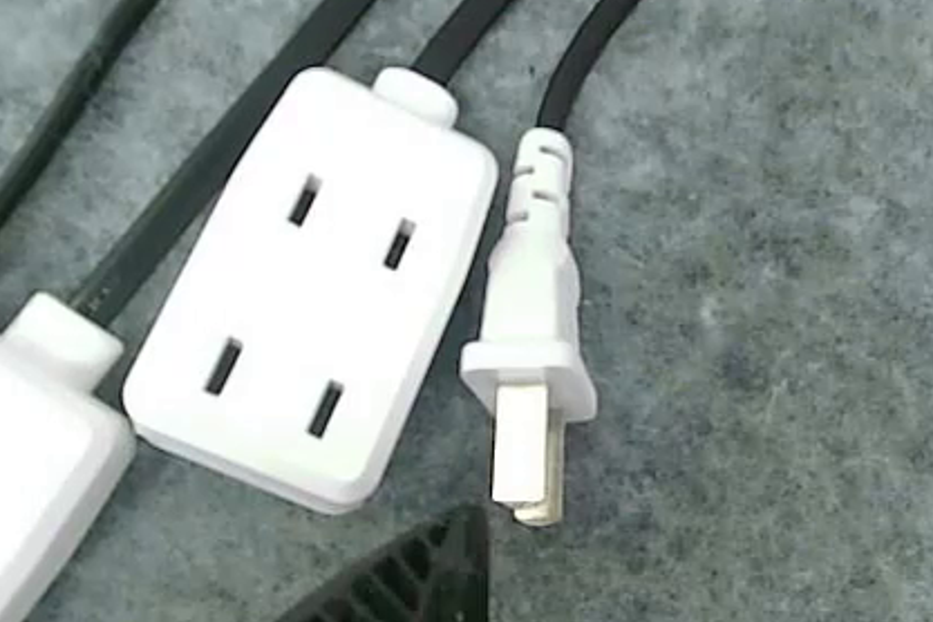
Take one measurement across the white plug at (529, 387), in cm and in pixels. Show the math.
True size ≈ 4.4 cm
Endpoints: (510, 195), (543, 525)
Apparent size = √((543 - 510)² + (525 - 195)²) = 332 px
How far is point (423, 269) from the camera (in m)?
0.121
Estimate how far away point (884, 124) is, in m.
0.158
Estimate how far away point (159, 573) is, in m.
0.128
